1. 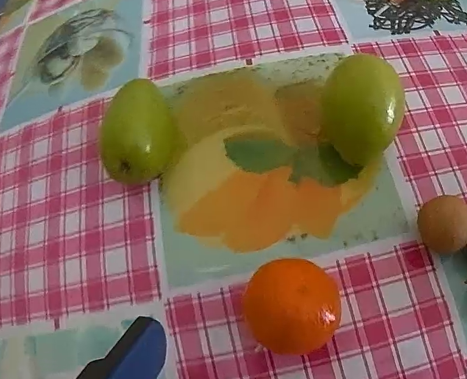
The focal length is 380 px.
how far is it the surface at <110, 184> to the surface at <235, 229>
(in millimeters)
75 millimetres
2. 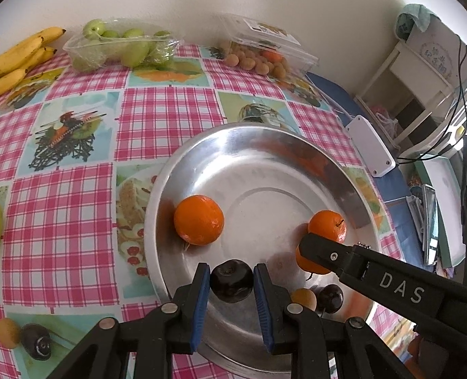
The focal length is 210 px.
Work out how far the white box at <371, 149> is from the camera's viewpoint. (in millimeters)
314 millimetres
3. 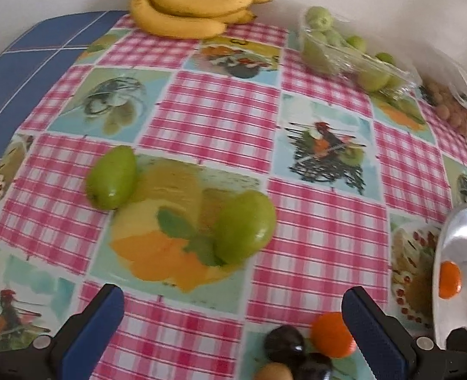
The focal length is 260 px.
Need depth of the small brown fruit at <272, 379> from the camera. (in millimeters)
131 millimetres
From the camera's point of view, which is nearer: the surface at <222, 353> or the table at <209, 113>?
the surface at <222, 353>
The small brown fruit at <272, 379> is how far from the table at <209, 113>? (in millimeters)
243 millimetres
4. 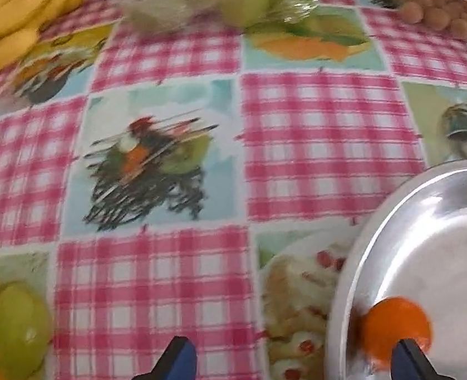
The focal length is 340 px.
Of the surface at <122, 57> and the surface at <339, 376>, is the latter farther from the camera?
nope
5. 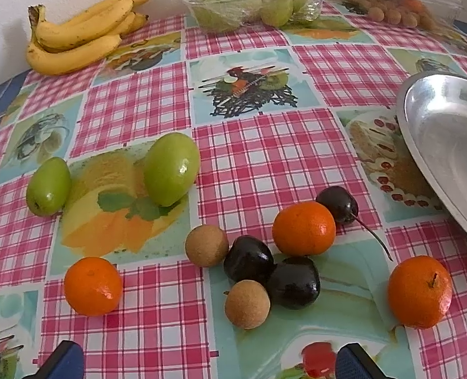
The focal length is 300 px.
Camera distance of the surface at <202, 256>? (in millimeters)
168 millimetres
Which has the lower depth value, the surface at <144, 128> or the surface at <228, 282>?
the surface at <228, 282>
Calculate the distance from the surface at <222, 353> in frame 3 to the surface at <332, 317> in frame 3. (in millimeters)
81 millimetres
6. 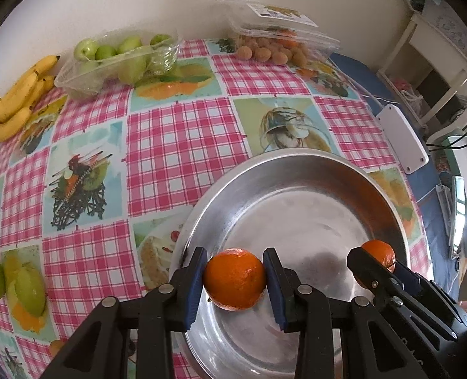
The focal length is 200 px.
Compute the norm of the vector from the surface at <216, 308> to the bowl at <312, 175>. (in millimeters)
148 millimetres
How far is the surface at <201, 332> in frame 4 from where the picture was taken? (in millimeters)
169 millimetres
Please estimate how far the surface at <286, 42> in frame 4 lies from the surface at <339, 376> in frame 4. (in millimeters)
257 millimetres
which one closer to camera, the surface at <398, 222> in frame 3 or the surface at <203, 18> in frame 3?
the surface at <398, 222> in frame 3
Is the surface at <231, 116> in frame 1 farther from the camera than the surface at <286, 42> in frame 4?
nope
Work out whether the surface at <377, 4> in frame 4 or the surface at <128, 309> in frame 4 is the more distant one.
the surface at <377, 4> in frame 4
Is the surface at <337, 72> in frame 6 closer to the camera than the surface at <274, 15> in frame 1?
nope
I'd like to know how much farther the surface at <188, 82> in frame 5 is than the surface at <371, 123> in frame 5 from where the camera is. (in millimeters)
63 millimetres
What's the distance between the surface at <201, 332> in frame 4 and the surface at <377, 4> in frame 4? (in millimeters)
369 millimetres
